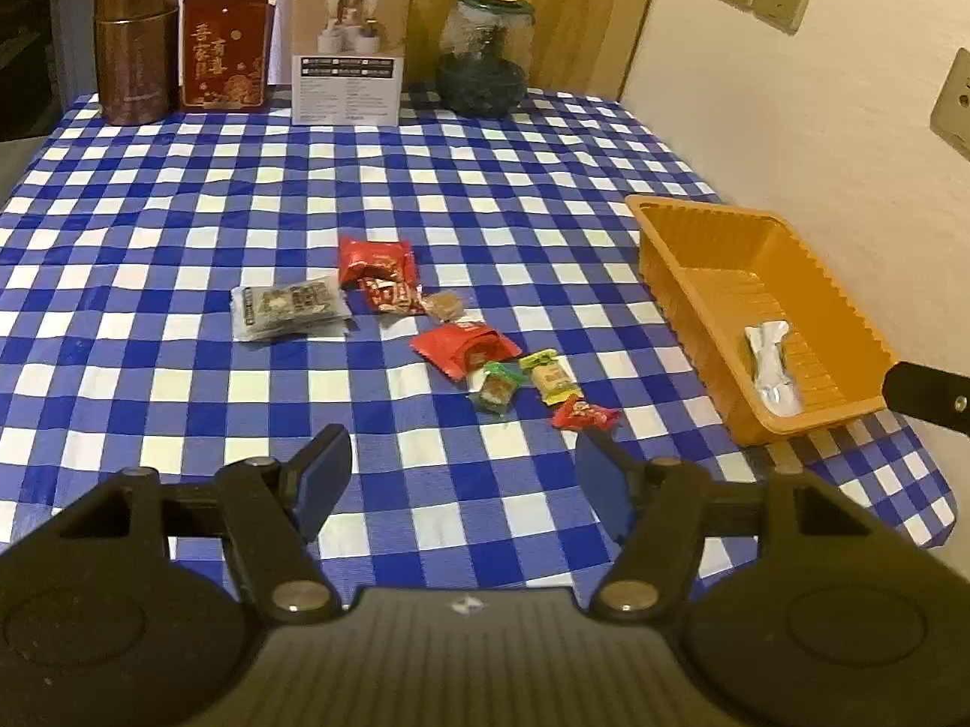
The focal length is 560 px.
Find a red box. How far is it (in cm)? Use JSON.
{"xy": [227, 49], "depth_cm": 58.8}
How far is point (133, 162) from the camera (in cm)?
52.9
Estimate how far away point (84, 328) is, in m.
0.354
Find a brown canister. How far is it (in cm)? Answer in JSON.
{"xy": [134, 43], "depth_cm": 52.8}
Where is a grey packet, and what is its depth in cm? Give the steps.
Location: (290, 311)
Edges: (231, 317), (346, 299)
Apparent size = √((346 − 231)² + (317 − 299)²) = 116 px
Actual size ≈ 8.7 cm
Depth = focal length × actual size / apparent size = 560 × 8.7 / 116 = 42.0 cm
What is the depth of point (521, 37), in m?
0.677
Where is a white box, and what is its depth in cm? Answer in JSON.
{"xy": [351, 46], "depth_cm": 59.6}
